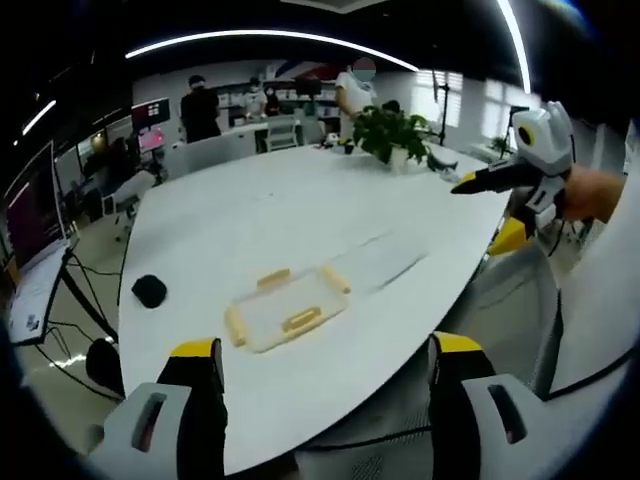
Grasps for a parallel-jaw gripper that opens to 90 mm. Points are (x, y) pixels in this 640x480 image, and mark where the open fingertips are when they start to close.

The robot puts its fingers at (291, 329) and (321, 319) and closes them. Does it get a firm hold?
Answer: No

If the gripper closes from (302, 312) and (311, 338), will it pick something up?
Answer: Yes

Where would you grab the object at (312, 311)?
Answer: [[278, 336], [323, 310]]

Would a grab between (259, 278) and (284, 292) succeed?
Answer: Yes

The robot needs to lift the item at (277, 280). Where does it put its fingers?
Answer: [[255, 290], [293, 277]]

